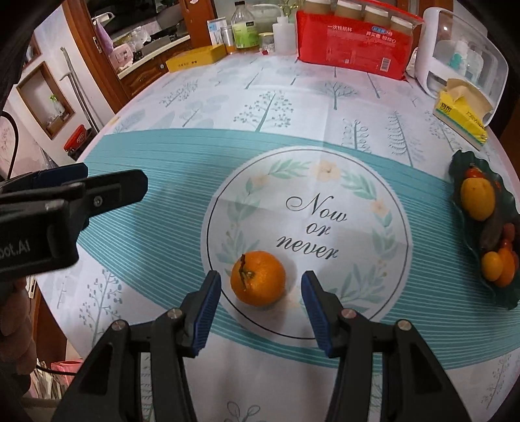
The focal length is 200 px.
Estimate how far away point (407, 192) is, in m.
0.175
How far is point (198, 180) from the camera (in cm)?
21.2
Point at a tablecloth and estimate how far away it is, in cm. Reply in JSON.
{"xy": [373, 259], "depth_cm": 15.0}
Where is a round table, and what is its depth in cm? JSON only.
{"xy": [292, 97], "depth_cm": 27.4}
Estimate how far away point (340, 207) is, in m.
0.176
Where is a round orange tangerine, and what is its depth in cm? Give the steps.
Pixel: (258, 278)
Opposite edges: (230, 278), (286, 278)
Apparent size = 286 − 230 = 56 px
Physical size ≈ 3.8 cm
Distance = focal length × physical size / apparent size = 200 × 3.8 / 56 = 13.6 cm
